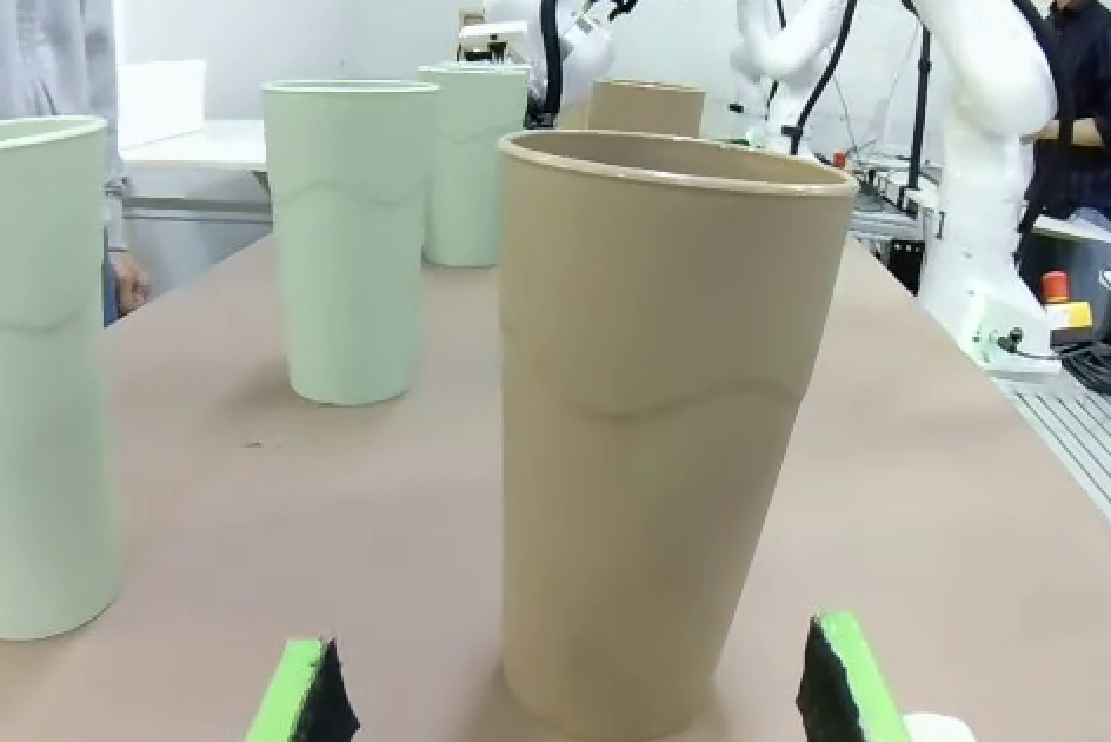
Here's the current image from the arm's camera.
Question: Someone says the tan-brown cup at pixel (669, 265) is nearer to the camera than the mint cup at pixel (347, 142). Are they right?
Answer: Yes.

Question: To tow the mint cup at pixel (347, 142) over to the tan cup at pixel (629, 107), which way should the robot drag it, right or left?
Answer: Right.

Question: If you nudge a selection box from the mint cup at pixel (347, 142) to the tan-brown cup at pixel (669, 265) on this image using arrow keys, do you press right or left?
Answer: Right.

